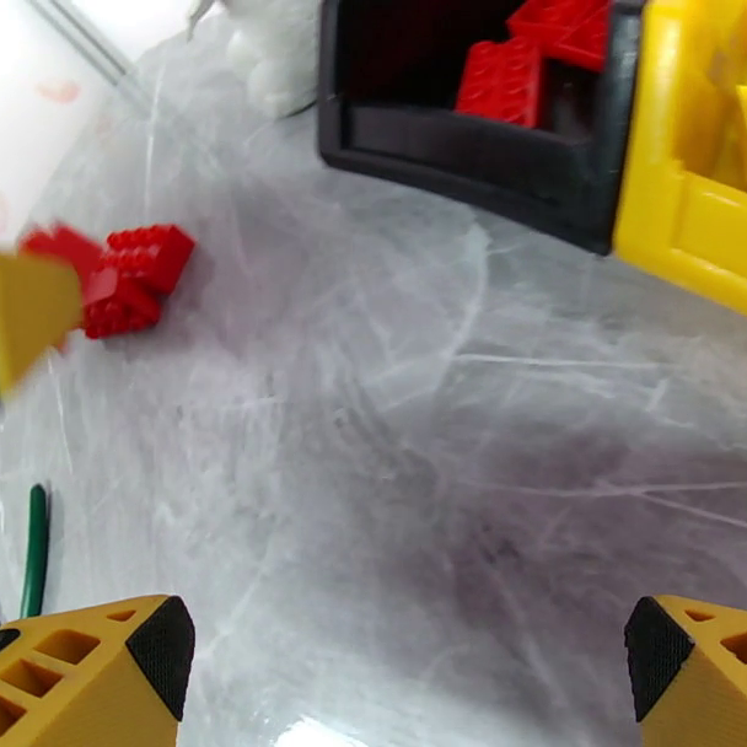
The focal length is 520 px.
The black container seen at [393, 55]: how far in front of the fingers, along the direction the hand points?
15.6 cm
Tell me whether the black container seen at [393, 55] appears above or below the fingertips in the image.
above
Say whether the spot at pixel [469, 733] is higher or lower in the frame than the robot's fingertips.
lower
